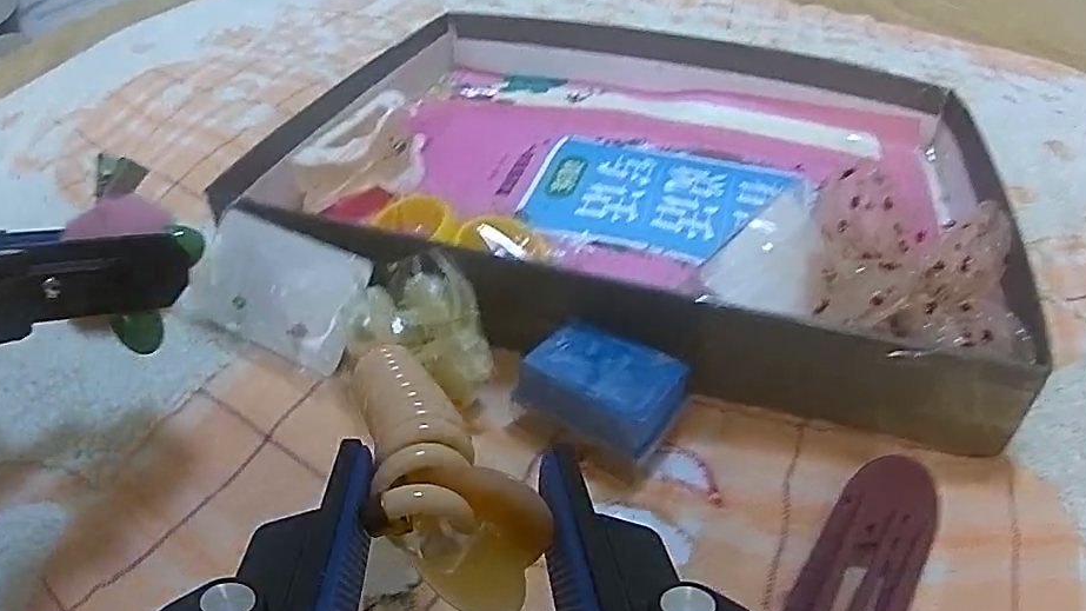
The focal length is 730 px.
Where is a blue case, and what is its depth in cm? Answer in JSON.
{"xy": [603, 384], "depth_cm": 19.3}
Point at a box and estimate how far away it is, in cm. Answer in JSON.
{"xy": [699, 346], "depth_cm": 20.5}
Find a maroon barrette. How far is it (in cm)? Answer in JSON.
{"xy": [873, 538], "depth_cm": 15.7}
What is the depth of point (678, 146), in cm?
34.3
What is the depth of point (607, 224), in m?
0.289
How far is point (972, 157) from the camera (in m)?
0.274
